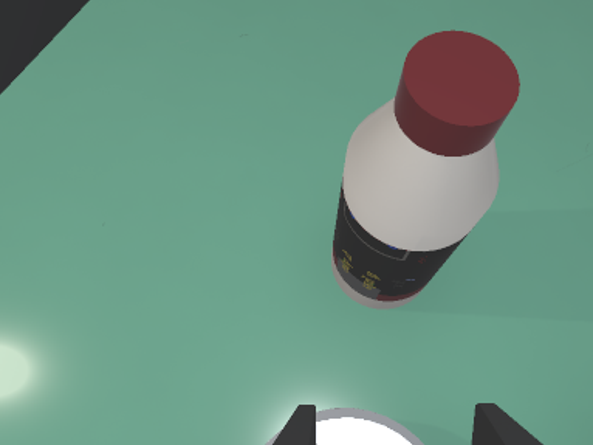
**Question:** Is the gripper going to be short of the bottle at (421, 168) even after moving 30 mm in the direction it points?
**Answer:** Yes.

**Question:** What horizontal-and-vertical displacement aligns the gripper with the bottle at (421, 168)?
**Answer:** Go 11 mm right and 47 mm up.

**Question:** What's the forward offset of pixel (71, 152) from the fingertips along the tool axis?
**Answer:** 174 mm.

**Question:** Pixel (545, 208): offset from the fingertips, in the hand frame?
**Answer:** 103 mm right, 12 mm up and 175 mm forward in the gripper frame.

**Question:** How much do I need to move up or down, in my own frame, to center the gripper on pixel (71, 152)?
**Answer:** It's 42 mm up.

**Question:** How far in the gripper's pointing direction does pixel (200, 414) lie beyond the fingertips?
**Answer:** It's 94 mm.

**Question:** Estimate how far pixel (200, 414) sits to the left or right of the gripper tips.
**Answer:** 76 mm left or so.

